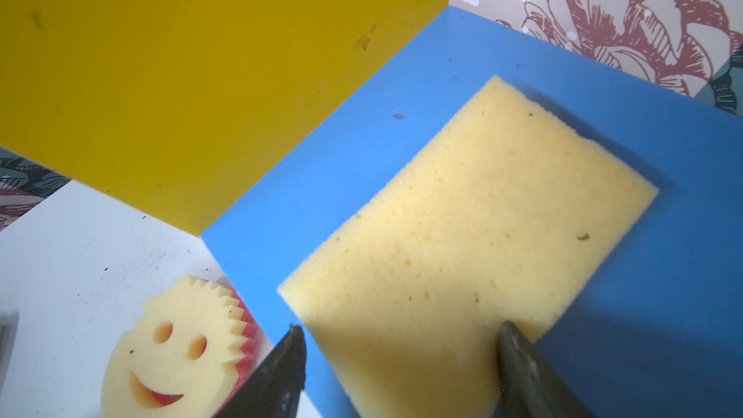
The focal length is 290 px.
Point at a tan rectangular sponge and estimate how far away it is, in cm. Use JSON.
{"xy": [482, 239], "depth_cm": 10.4}
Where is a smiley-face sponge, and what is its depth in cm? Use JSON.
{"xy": [170, 379], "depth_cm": 21.0}
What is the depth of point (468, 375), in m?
0.091
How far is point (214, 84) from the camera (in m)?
0.113
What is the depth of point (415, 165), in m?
0.120
